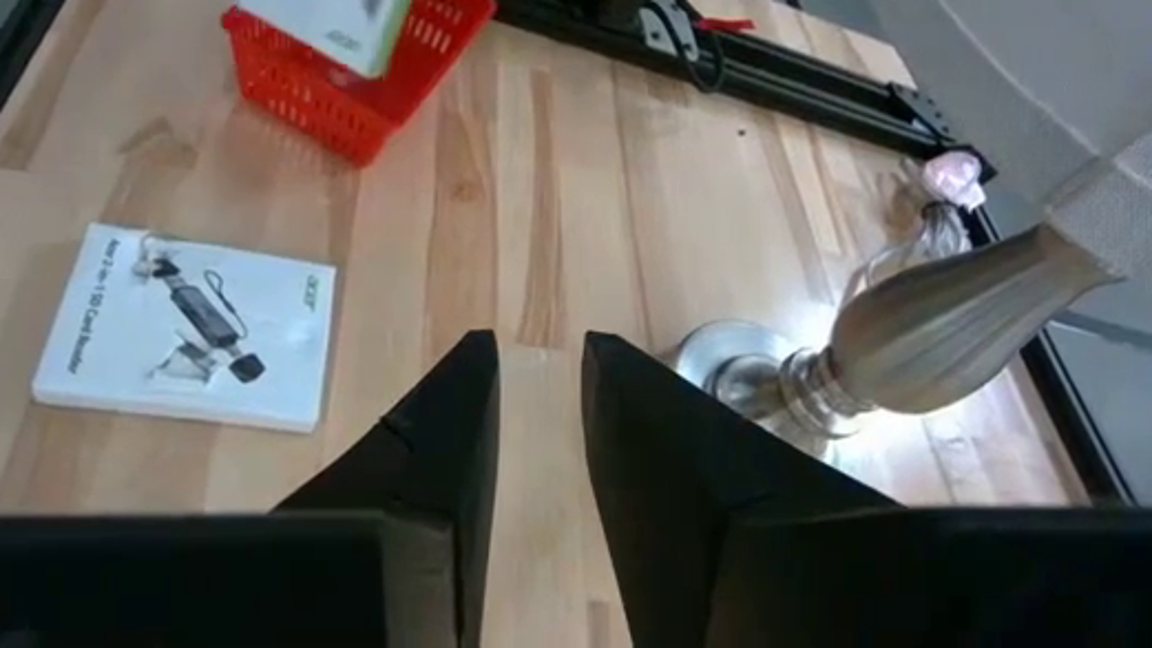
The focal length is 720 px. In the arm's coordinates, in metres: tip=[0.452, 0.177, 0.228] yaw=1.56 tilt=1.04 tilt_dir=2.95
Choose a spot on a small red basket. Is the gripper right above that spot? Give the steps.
Small red basket: pixel (348, 109)
Where the gripper would land: (338, 640)
Offset right in the picture: about -0.034 m
Offset up in the picture: about 0.256 m
Picture right, in the arm's axes = (cos(yaw), sin(yaw)) = (cos(1.56), sin(1.56)) = (0.011, 1.000)
Picture up, in the arm's axes = (-sin(yaw), cos(yaw)) = (-1.000, 0.011)
Move = offset right * picture right + offset up * picture up = -0.034 * (0.011, 1.000) + 0.256 * (-1.000, 0.011) = (-0.256, -0.031) m
Goal = tip + move = (0.452, 0.177) + (-0.256, -0.031) = (0.196, 0.146) m
Length of the move = sqrt((-0.256)^2 + (-0.031)^2) = 0.258 m
Lined up (within 0.02 m)? 0.258 >= 0.02, so no
